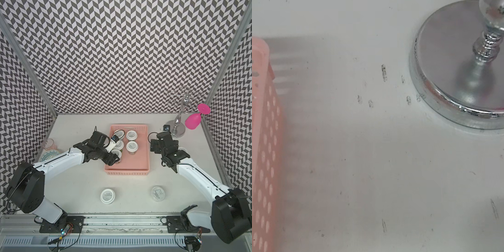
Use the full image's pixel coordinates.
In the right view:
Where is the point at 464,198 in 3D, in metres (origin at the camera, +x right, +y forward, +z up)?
(0.076, 0.287, -0.062)

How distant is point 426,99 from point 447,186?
8.4cm

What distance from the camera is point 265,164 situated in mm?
237

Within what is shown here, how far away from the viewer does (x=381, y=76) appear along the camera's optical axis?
1.135 feet

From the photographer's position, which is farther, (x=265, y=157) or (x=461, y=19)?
(x=461, y=19)

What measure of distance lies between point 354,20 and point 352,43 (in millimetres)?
31

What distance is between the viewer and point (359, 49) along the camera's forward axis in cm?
35.9

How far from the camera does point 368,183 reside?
28.5 centimetres

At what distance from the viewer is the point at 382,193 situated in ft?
0.925

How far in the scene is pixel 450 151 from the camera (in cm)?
30.8

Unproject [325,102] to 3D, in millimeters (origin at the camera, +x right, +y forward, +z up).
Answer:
(-56, 324, 23)

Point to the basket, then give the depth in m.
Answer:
[260,144], 0.213 m

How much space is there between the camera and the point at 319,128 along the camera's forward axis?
0.308 metres

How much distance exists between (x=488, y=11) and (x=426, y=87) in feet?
0.268

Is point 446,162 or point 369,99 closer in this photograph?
point 446,162

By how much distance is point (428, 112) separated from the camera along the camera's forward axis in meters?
0.327

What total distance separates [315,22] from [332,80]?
3.17 inches

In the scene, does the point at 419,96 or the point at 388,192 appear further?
the point at 419,96
